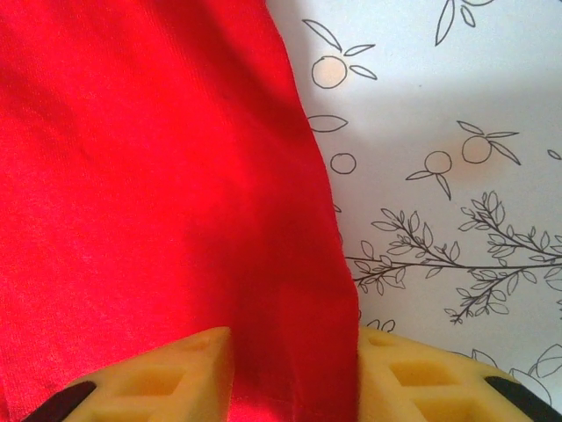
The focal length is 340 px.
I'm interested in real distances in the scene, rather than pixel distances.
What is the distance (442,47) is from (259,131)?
0.046 metres

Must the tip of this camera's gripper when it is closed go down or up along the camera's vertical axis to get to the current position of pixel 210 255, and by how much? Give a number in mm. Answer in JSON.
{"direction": "up", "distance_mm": 23}

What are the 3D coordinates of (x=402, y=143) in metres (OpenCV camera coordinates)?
(0.029, -0.016, 0.083)

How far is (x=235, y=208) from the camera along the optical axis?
0.298 feet

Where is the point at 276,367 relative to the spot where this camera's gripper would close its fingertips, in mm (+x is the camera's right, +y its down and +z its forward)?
(-3, 8, 1)

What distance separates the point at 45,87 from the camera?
0.089 m

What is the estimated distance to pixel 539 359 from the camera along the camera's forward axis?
0.286 ft

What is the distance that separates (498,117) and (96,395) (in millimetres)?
100

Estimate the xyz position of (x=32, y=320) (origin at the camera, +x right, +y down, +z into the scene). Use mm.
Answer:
(-78, 34, 105)

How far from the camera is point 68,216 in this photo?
9.6 cm

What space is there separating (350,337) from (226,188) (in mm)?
48

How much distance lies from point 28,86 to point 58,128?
0.042 feet

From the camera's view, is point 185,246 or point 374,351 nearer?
point 374,351

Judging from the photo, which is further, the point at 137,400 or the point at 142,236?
the point at 142,236

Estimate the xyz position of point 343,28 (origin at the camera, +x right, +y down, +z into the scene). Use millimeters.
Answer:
(14, -43, 81)

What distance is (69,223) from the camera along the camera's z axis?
97 mm

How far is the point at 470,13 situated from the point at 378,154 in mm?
36

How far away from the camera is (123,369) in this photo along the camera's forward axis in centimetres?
6.8

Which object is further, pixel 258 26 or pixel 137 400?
pixel 258 26

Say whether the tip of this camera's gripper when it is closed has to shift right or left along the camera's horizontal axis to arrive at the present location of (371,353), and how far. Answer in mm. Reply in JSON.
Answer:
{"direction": "right", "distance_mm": 17}

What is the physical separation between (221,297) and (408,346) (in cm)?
4.9

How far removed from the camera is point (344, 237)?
0.296ft

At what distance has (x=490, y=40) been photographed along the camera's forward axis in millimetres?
76

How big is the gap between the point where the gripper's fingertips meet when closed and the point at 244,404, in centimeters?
2.3

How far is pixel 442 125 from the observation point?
81 millimetres
